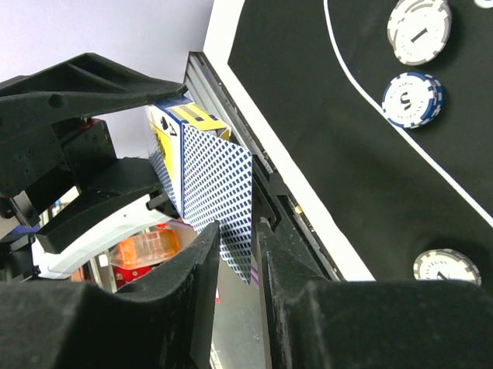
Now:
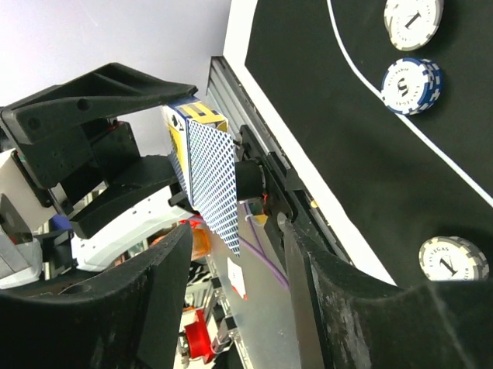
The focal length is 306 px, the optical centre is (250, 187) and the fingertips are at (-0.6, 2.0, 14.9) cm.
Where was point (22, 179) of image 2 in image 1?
out of view
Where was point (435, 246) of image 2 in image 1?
[433, 260]
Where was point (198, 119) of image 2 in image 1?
[196, 125]
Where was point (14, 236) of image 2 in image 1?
out of view
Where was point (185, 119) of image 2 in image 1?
[180, 124]
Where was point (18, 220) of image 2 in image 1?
out of view
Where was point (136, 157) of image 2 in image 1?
[112, 160]
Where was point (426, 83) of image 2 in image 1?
[431, 99]
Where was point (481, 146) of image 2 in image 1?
[479, 163]
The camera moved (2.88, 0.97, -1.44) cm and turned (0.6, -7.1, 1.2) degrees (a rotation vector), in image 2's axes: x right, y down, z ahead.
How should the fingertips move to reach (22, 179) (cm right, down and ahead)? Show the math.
Same point in image 1: out of view, so can't triangulate
Estimated depth ≈ 21.2 cm
Right of the camera ≈ -16.1 cm
Down from the camera ≈ -0.6 cm
From the fingertips = (right, down, depth) - fingertips = (-16.1, -0.6, 21.2) - (-0.6, 2.0, 14.9) = (-15.5, -2.6, 6.3) cm
Between the fingers? no
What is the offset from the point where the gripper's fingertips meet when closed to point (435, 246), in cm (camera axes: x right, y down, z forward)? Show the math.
Same point in image 1: (433, 260)
Lens distortion: small
Corrected for the turn = (433, 260) rotated by (-0.6, 7.1, -1.2) degrees = (491, 265)
Shift in x = 491 - 435 = 56 px
Pixels from centre = 491 - 250 = 241 px
Depth = (focal length · move right - pixels from centre · move ahead) / shift = (306 · 2.88 - 241 · (-1.44)) / 56 = (881.28 - (-347.04)) / 56 = 1228.32 / 56 = 21.9 cm
Right of the camera ≈ 13.4 cm
Down from the camera ≈ 4.3 cm
From the fingertips = (right, down, depth) - fingertips = (13.4, 4.3, 21.9) - (-0.6, 2.0, 14.9) = (14.0, 2.3, 7.0) cm
Between the fingers? no
